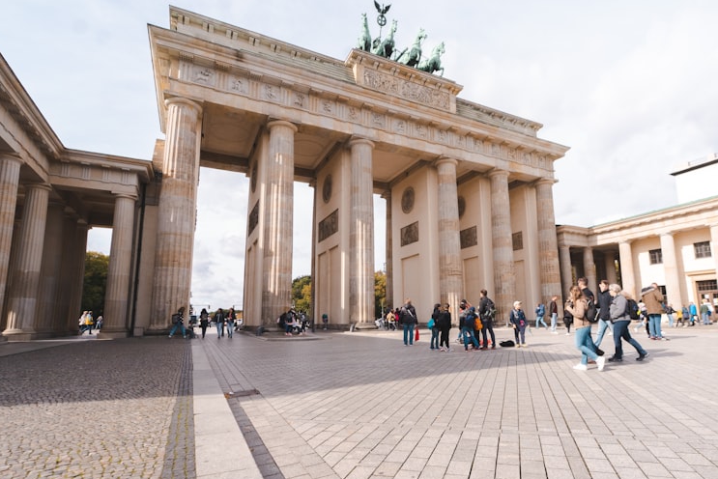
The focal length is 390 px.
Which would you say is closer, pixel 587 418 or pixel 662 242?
pixel 587 418

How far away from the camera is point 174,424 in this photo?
3988 mm

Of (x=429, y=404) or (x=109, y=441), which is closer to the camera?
(x=109, y=441)

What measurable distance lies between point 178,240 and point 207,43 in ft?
32.5

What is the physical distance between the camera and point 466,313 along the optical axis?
11.6 metres

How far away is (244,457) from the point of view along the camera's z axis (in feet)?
9.34

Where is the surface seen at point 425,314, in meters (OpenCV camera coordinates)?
(4.58, 5.04, 25.63)

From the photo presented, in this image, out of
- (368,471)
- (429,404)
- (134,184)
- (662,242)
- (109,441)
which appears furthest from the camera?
(662,242)

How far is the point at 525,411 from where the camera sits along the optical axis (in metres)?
4.02

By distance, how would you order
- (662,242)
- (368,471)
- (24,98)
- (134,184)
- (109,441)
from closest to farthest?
(368,471), (109,441), (24,98), (134,184), (662,242)

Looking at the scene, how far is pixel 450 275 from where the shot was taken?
24284 millimetres

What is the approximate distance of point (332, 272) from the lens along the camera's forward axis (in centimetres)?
2491

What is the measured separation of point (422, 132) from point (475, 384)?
2226 centimetres

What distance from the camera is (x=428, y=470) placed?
2.62 meters

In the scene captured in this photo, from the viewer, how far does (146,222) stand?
918 inches

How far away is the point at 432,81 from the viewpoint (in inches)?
1063

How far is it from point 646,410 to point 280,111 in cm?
2162

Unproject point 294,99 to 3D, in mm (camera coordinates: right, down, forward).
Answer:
(-3437, -7723, 22711)

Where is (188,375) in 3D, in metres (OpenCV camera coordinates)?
(-2.99, 2.45, 7.25)

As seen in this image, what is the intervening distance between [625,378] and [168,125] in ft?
69.7

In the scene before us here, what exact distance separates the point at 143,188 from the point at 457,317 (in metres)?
19.8

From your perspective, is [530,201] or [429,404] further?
[530,201]

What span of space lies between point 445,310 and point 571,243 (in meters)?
26.4
